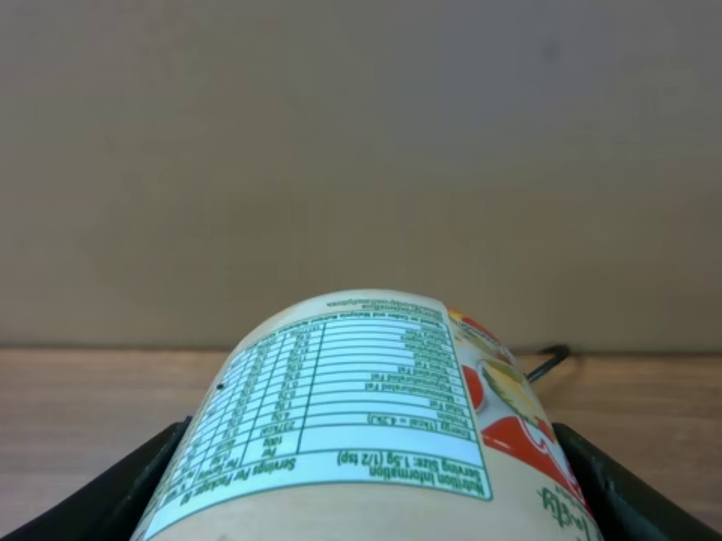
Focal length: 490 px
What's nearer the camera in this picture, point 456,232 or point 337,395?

Point 337,395.

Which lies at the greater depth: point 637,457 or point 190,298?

Point 190,298.

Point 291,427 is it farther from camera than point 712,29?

No.

